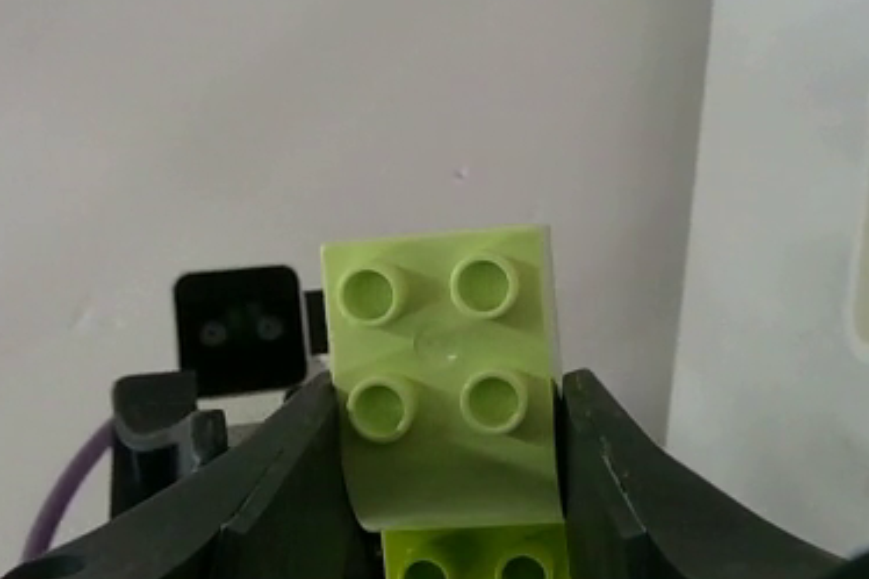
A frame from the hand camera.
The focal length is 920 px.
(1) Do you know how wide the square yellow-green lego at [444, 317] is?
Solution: 3.0 centimeters
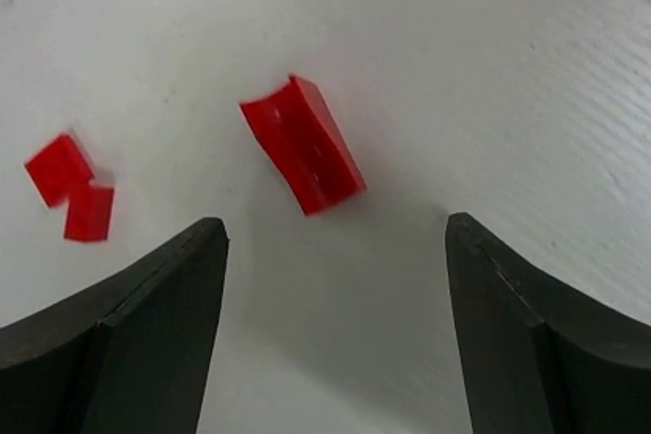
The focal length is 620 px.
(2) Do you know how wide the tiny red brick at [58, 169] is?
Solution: 1.7 centimeters
